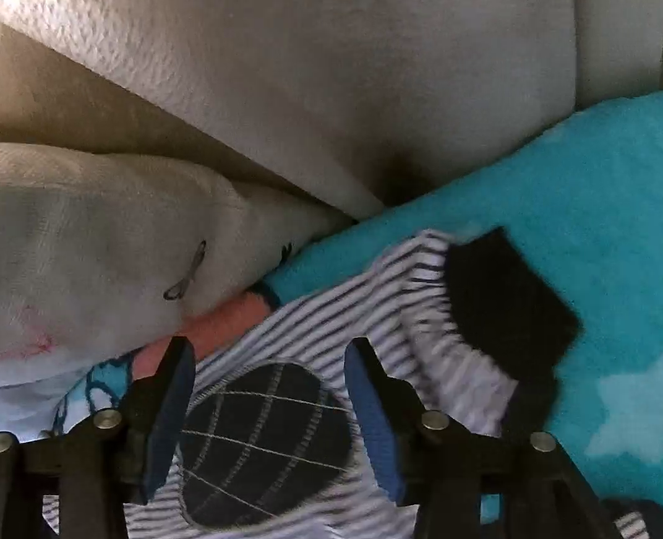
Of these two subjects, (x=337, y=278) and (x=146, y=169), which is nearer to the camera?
(x=146, y=169)

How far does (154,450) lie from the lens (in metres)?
0.070

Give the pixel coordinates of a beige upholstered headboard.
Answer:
(305, 5)

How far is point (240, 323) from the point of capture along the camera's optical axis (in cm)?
20.7

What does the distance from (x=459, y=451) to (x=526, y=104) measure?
0.136 m

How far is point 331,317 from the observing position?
18.1 centimetres

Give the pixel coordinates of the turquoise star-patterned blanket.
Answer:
[645, 253]

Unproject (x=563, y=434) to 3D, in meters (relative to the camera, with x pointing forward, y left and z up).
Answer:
(0.124, -0.098, -0.069)

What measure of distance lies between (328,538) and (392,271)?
13.0cm

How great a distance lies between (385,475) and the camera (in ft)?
0.256

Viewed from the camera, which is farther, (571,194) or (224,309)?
(224,309)

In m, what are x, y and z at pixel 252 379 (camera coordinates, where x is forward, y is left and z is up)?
(0.193, 0.040, -0.059)

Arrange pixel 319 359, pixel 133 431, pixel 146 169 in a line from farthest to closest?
pixel 319 359
pixel 146 169
pixel 133 431

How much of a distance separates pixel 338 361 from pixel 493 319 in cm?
7.2

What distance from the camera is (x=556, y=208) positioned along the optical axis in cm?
14.4

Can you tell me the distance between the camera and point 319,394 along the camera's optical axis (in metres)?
0.174

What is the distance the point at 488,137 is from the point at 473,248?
0.166 feet

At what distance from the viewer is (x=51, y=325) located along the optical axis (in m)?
0.123

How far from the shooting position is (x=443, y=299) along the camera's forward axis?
0.524 feet
